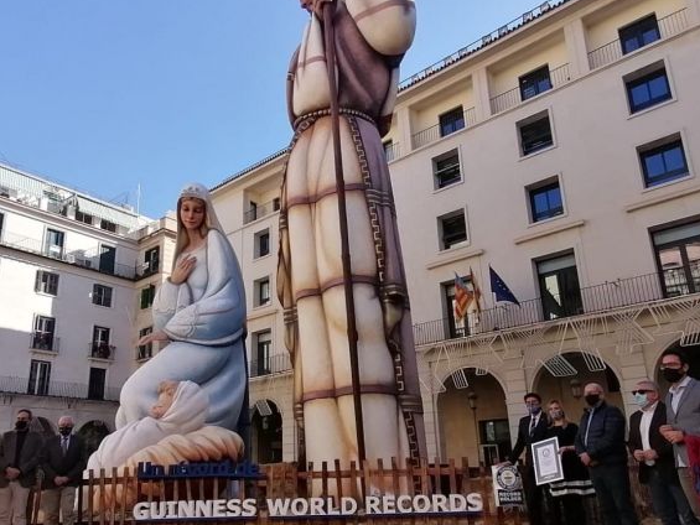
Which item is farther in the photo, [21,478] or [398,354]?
[398,354]

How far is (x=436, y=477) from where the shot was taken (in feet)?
23.4

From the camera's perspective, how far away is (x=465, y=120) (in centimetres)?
2463

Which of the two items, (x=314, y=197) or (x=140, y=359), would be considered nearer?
(x=314, y=197)

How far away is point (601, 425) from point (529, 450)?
138 cm

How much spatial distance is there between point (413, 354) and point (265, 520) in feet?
10.8

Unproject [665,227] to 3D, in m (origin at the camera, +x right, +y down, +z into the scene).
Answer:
(9.32, -1.02, 18.47)

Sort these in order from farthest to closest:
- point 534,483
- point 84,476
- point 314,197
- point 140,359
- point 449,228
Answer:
point 140,359 → point 449,228 → point 314,197 → point 84,476 → point 534,483

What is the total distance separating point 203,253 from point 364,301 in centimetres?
317

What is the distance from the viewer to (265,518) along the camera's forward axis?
23.1 ft

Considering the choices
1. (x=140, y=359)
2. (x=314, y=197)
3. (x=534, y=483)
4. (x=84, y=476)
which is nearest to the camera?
(x=534, y=483)

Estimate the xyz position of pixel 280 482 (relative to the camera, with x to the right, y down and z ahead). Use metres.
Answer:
(-0.88, 2.77, 7.38)

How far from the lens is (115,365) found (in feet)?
114

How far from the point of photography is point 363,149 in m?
9.79

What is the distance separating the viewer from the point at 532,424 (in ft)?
22.7

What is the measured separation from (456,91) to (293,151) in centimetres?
1673

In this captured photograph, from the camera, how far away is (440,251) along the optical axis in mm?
23075

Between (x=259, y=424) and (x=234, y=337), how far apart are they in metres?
20.8

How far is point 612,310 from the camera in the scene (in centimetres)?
1790

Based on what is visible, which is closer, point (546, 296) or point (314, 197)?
point (314, 197)

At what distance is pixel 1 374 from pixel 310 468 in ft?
90.4

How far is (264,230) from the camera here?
30782mm

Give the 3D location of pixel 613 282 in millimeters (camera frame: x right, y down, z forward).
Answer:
(7944, 643, 18656)
